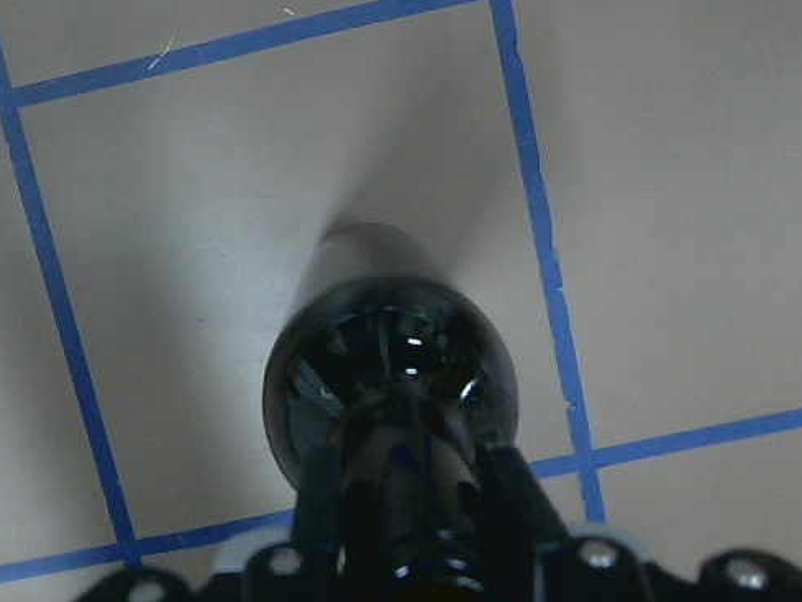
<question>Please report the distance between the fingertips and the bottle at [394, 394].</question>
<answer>3.8cm</answer>
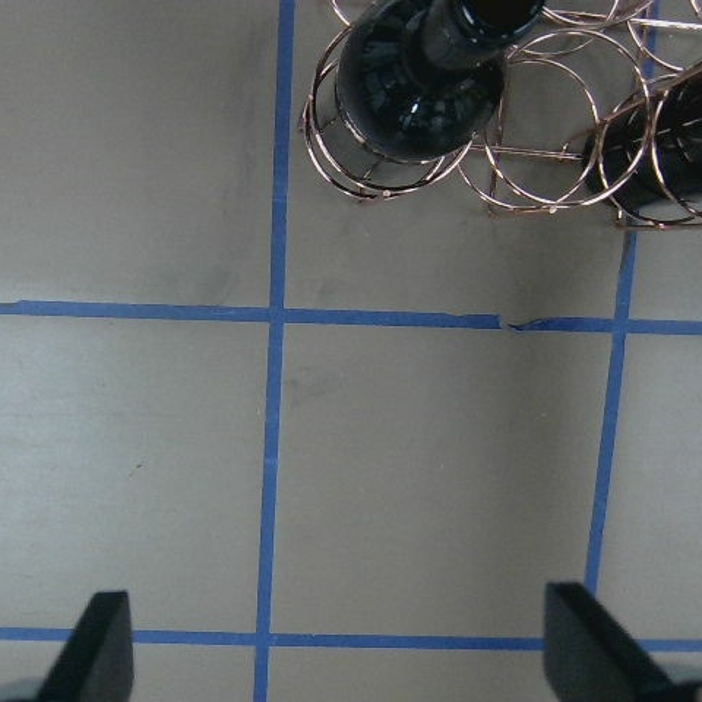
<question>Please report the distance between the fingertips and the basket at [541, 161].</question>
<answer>37.8cm</answer>
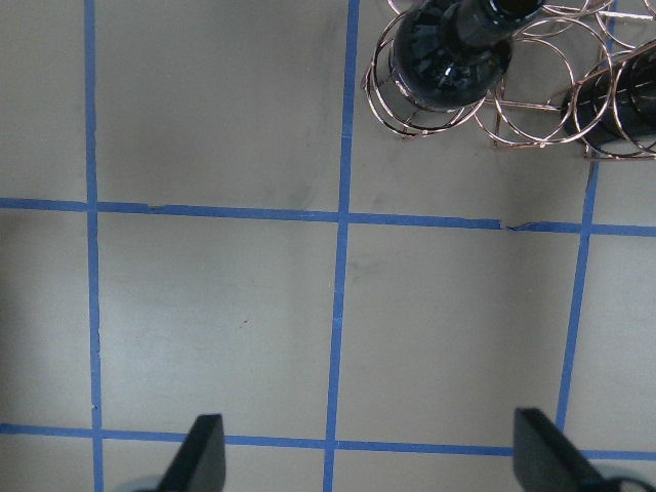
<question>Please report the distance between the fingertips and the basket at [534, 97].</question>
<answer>38.9cm</answer>
